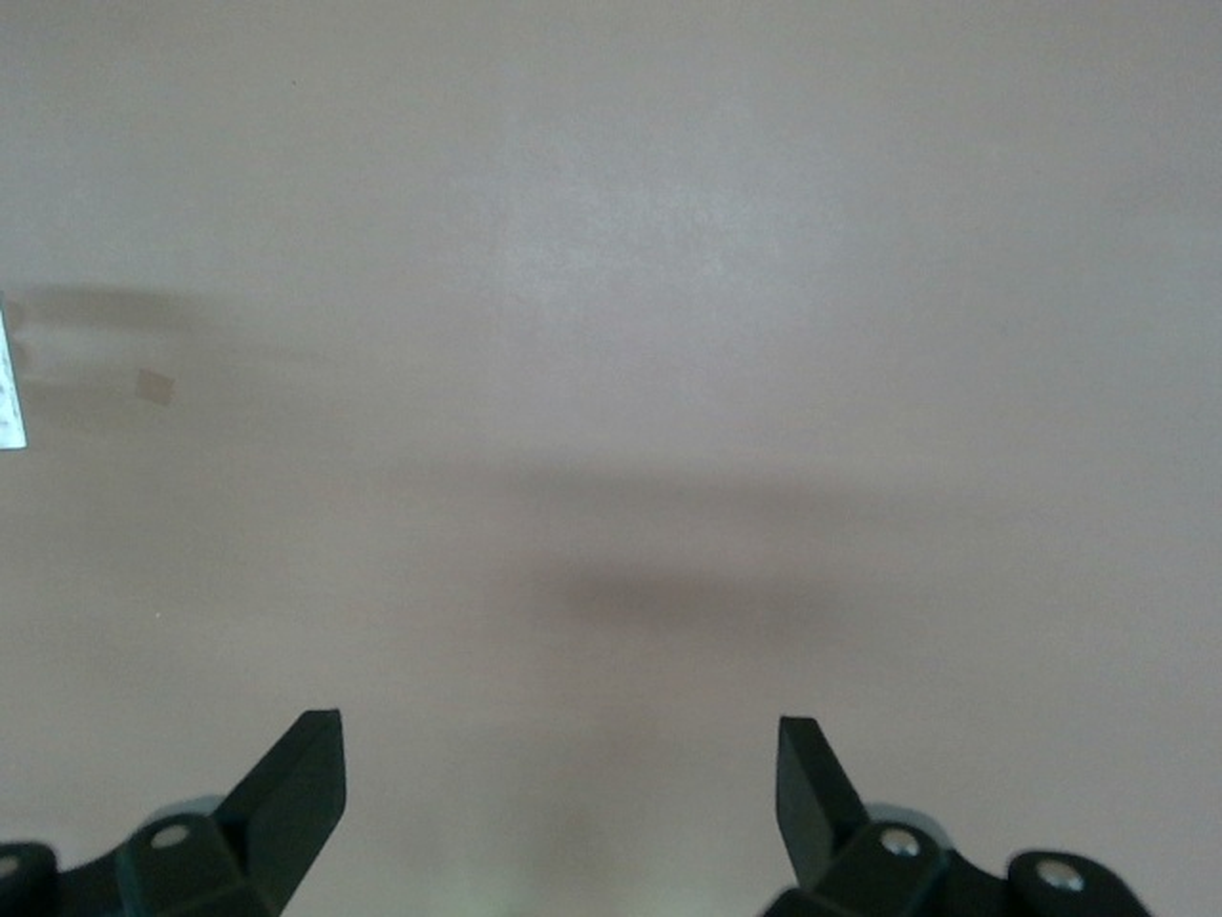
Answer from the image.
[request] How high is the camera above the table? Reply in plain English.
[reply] It's 22.3 inches up.
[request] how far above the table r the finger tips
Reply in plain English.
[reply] The drop is 16.4 inches.
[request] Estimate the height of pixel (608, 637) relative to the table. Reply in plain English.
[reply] Its height is 0.0 inches.
